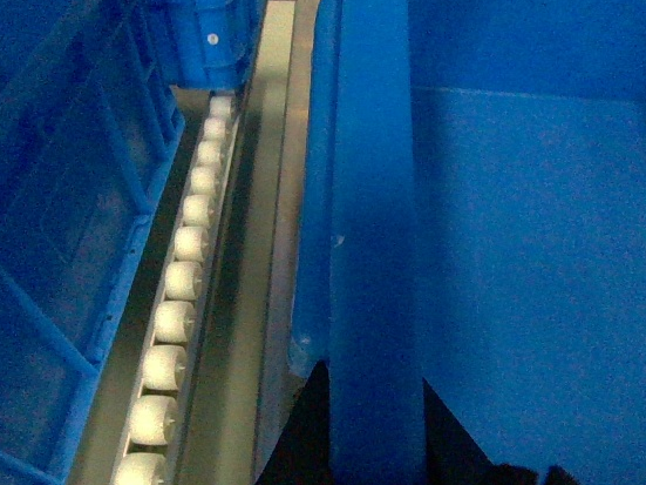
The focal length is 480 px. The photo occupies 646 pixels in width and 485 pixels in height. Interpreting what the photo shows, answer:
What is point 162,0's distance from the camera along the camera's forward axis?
1.275 feet

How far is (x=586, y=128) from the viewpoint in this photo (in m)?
0.308

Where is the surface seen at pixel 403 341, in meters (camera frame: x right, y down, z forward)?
(0.013, 0.016, 0.075)

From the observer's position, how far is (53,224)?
9.64 inches

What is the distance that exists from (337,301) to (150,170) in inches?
13.40

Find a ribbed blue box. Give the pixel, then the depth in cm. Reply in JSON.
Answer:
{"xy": [28, 269], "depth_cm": 21.9}

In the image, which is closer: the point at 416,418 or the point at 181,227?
the point at 416,418

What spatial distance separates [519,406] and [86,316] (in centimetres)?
25.0

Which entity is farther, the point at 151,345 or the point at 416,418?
the point at 151,345

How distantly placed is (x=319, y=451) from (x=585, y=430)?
0.202 m

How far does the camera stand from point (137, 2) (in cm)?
34.4

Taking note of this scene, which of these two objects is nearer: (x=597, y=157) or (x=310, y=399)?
(x=310, y=399)

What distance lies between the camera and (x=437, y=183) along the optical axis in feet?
0.937

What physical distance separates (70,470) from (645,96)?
1.476ft

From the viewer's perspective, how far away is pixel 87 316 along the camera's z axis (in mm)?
288

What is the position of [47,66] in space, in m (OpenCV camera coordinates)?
(-0.130, -0.083, 0.227)

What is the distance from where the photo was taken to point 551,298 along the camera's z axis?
0.253 meters

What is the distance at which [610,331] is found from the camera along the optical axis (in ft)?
0.811
